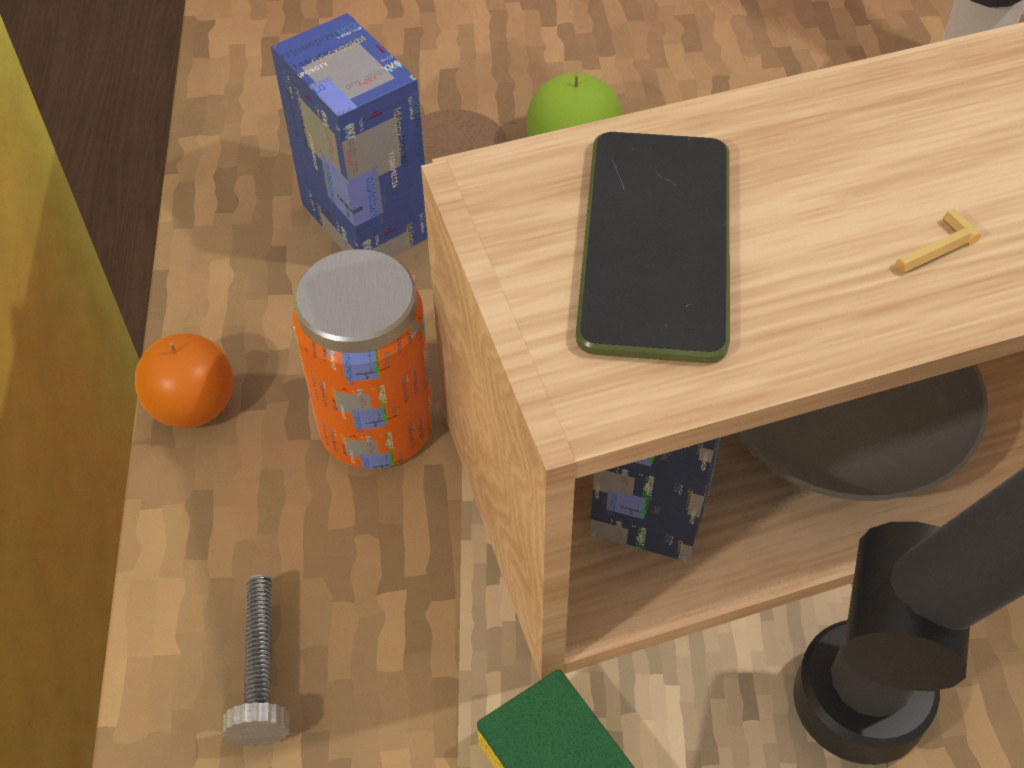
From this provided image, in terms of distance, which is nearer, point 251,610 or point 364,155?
point 251,610

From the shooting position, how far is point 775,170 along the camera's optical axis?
69.4 cm

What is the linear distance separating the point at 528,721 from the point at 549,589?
0.317ft

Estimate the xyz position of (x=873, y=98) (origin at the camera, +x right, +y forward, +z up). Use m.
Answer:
(0.211, 0.729, 0.166)

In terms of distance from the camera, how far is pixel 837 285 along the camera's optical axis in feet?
2.111

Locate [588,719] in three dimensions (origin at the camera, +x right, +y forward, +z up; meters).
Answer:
(0.044, 0.721, -0.193)

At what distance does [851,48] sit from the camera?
1.129m

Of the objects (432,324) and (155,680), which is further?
(432,324)

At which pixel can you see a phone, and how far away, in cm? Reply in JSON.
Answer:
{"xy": [657, 249], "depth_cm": 64.8}

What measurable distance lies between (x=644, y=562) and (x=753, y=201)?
9.80 inches

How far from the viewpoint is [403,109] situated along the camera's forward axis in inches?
34.63

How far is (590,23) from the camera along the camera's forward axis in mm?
1154

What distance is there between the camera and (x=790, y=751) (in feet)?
2.429

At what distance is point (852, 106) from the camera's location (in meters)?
0.725

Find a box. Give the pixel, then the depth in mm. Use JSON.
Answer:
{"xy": [354, 136], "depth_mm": 868}

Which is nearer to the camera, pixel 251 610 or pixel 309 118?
pixel 251 610

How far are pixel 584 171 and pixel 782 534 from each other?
0.280 m

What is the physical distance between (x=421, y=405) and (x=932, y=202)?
34.6 centimetres

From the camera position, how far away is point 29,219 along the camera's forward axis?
1.325 m
